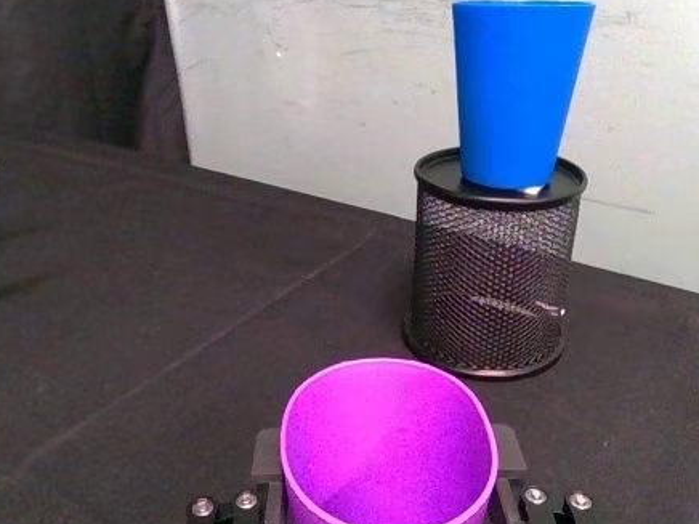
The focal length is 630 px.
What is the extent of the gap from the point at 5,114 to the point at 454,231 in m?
0.754

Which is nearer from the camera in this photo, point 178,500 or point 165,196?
point 178,500

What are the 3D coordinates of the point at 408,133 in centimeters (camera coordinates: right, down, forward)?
(7.5, -16.5, 81.2)

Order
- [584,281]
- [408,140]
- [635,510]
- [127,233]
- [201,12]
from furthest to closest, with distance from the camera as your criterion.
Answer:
[201,12], [408,140], [127,233], [584,281], [635,510]

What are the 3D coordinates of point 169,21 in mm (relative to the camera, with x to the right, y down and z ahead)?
(-289, -385, 994)

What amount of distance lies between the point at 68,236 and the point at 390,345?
11.24 inches

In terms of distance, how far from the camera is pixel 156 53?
3.255ft

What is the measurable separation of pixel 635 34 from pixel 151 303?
1.713 feet

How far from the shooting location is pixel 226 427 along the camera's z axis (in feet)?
0.947

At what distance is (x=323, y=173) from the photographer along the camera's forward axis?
927 millimetres

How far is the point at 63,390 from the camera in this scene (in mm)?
311

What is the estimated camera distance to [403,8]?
29.54 inches

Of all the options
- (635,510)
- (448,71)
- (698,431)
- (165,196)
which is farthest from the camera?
(448,71)

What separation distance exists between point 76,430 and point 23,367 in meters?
0.068

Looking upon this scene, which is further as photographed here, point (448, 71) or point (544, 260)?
point (448, 71)

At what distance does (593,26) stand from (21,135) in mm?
665

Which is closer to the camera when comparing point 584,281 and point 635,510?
point 635,510

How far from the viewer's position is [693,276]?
0.667m

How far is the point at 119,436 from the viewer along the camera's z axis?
0.924 feet

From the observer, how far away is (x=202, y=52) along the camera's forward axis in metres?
0.985

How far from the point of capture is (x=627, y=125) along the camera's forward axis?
0.648 meters

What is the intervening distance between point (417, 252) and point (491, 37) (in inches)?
4.43

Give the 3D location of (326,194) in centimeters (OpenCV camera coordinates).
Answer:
(-3.5, -10.0, 93.7)
